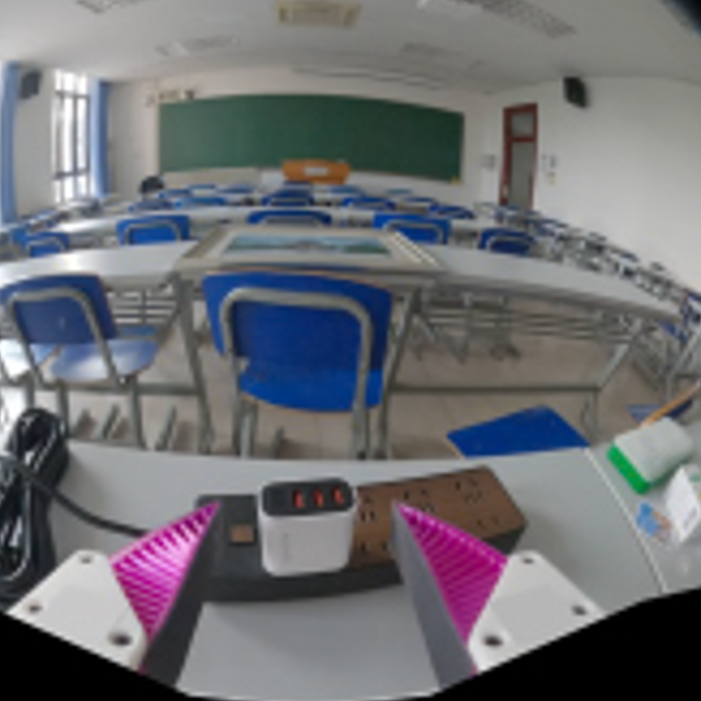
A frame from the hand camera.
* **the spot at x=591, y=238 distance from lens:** 138.5in
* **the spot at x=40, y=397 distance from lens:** 53.5in
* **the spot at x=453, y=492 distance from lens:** 9.9in
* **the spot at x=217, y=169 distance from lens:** 231.3in
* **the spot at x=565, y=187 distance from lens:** 169.6in
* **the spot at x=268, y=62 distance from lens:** 191.1in
